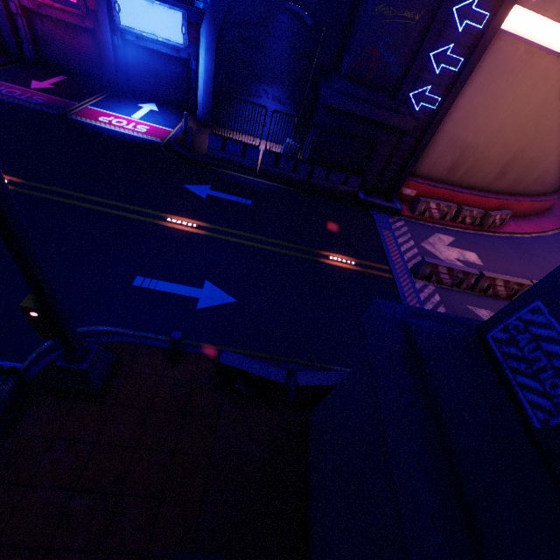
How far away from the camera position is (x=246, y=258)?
32.1 ft

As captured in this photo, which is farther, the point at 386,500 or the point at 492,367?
the point at 386,500

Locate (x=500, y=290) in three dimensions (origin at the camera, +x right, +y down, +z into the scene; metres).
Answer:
(9.39, 0.47, 11.95)

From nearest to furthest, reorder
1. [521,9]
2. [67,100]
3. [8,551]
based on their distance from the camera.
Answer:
[8,551] → [521,9] → [67,100]

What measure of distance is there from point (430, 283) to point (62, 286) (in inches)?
499

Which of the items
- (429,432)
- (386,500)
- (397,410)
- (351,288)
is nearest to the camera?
(429,432)

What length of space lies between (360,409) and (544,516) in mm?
2276

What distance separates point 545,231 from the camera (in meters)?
19.0

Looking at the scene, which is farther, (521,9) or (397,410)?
(521,9)

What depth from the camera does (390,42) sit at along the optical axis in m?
11.4

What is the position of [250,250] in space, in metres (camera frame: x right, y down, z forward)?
(-1.06, -1.06, 10.13)

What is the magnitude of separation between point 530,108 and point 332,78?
389 inches

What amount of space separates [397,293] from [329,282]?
2.77 metres

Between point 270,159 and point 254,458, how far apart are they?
12417 millimetres

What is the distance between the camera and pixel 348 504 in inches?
154

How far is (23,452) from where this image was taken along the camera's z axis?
479 centimetres

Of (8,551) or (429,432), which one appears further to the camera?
(8,551)

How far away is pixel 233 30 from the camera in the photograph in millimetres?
13570

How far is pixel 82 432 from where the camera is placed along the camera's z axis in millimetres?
5188

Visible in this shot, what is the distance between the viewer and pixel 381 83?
12352mm

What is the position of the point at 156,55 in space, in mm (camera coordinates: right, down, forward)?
(-7255, -13151, 16406)

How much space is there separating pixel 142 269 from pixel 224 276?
7.91ft

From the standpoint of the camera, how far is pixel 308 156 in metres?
13.6
